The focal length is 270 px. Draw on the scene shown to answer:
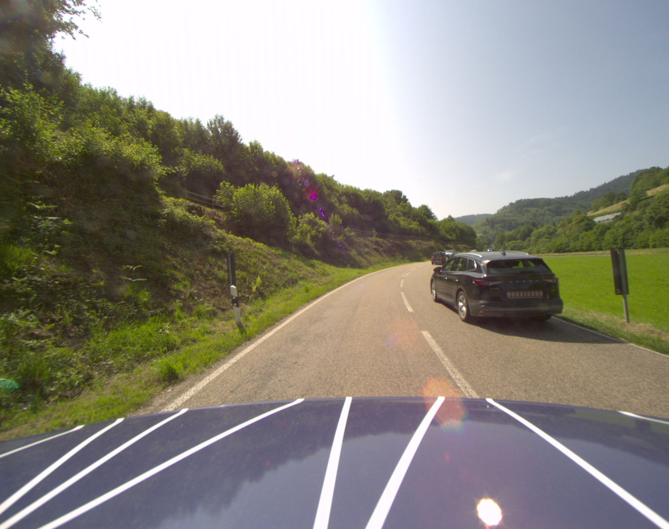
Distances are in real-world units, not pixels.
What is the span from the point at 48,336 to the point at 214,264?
521 cm

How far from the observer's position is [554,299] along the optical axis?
384 centimetres

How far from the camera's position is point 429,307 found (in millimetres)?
8157

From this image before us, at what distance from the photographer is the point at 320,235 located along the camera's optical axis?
29.0 metres

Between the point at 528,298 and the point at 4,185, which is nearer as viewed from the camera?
the point at 528,298

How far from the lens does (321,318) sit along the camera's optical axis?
302 inches

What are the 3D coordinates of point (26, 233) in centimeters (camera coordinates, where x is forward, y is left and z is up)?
(528, 556, 57)

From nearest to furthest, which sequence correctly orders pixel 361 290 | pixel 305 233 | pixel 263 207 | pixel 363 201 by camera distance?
pixel 361 290
pixel 263 207
pixel 305 233
pixel 363 201

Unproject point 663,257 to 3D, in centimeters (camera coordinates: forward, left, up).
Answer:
(4061, -5261, 116)

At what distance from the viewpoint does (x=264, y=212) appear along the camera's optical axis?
18.4m

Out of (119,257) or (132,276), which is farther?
(119,257)

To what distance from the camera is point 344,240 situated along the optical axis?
33343mm

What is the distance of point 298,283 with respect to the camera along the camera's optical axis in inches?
505

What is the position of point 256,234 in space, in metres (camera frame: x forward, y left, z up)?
(17.77, 4.90, 1.92)

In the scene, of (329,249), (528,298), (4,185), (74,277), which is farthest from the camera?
(329,249)

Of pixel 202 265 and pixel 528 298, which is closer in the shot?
pixel 528 298

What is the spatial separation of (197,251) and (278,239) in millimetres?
10162

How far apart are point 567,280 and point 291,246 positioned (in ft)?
61.4

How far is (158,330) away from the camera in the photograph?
5576 millimetres

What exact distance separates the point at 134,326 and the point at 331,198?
1487 inches

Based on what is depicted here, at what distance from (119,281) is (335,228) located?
2591cm

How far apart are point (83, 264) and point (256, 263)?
602cm

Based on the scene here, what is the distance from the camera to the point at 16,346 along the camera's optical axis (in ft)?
12.5
